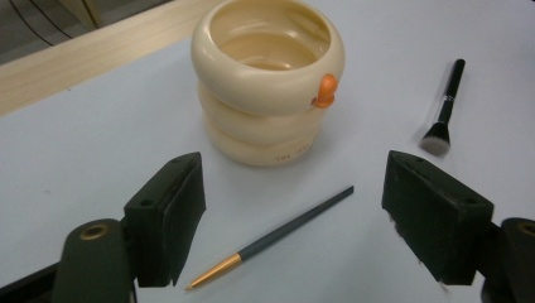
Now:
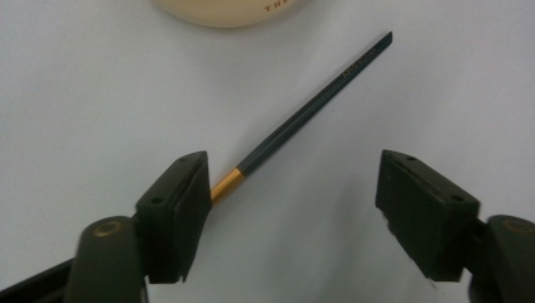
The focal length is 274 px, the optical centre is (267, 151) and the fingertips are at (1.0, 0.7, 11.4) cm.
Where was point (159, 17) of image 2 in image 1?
[211, 151]
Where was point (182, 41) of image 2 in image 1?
[221, 166]
